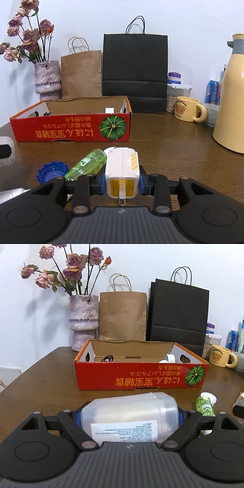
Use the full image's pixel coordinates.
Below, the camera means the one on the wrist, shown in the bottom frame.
The direct distance between the flower vase seen at (83, 324) and the red cardboard box seen at (140, 375) works out to 35.3 cm.
From the lens, pixel (47, 387) is about 31.5 cm away.
The depth gap between the red cardboard box seen at (140, 375) and the farther flower vase seen at (83, 324) is 22.5 cm.
The camera is separated from pixel (33, 318) by 64.2 cm.
Of pixel (93, 359) and pixel (89, 370), the one in front from the camera's view is pixel (89, 370).
Comparing pixel (111, 476) and pixel (230, 356), the more distant object is pixel (230, 356).
From the look of it, pixel (126, 310) is 57.0 cm from the camera.
